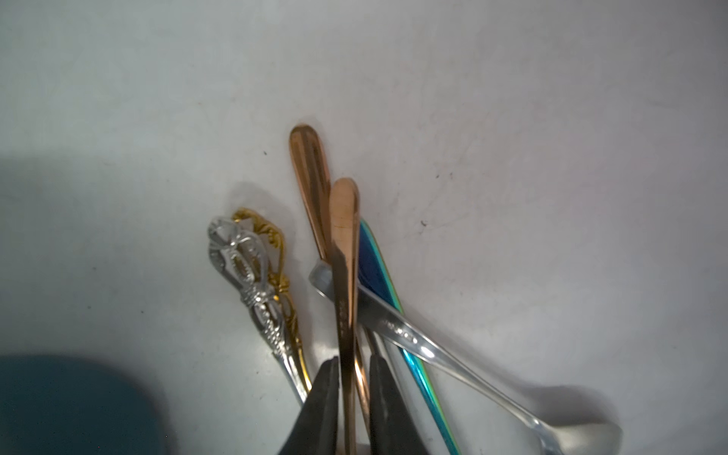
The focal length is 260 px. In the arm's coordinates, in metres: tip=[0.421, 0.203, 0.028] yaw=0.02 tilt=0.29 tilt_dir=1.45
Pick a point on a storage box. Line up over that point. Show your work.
Storage box: pixel (71, 405)
Spot straight below the gripper: (355, 372)
Error right in the image ≈ -0.115 m
Error up in the image ≈ -0.019 m
Image right, in the arm's axes = (cos(yaw), sin(yaw)) = (cos(0.02), sin(0.02)) = (1.000, 0.020)
Image up, in the arm's axes = (-sin(yaw), cos(yaw)) = (-0.020, 1.000)
Move = error right × image right + error up × image up = -0.115 × (1.000, 0.020) + (-0.019) × (-0.020, 1.000) = (-0.115, -0.021) m
Target = tip + move = (0.421, 0.203) + (-0.115, -0.021) = (0.306, 0.182) m
Distance to move = √((-0.115)² + (-0.021)²) = 0.117 m
Lined up before the move (within 0.02 m)? 0.117 ≥ 0.02, so no
